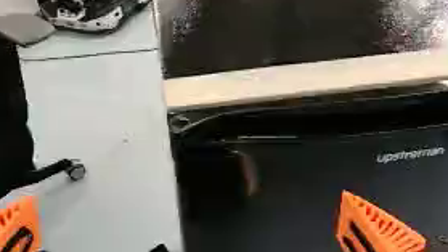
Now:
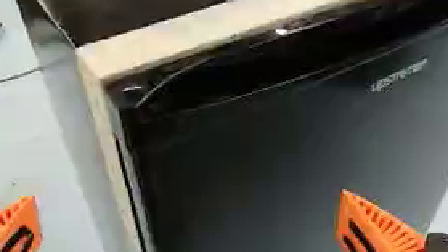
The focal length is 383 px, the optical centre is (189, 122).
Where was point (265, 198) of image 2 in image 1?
[277, 216]
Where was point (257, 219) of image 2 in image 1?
[269, 229]
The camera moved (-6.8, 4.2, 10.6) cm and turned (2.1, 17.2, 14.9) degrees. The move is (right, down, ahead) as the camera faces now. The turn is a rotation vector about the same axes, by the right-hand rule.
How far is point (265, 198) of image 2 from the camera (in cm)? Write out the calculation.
Match in image 1: (277, 216)
Lens distortion: small
Corrected for the turn = (277, 216) rotated by (-2.1, -17.2, -14.9) degrees = (184, 217)
Shift in x = 184 - 265 = -81 px
Pixels from centre = 184 - 189 = -5 px
Depth = (focal length · move right - pixels from centre · move ahead) / shift = (383 · (-6.8) - (-5) · 10.6) / (-81) = (-2604.4 - (-53)) / (-81) = -2551.4 / (-81) = 31.5 cm
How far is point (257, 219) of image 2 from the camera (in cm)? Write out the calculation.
Match in image 1: (269, 229)
Lens distortion: small
Corrected for the turn = (269, 229) rotated by (-2.1, -17.2, -14.9) degrees = (180, 232)
Shift in x = 180 - 257 = -77 px
Pixels from centre = 180 - 189 = -9 px
Depth = (focal length · move right - pixels from centre · move ahead) / shift = (383 · (-6.8) - (-9) · 10.6) / (-77) = (-2604.4 - (-95.4)) / (-77) = -2509 / (-77) = 32.6 cm
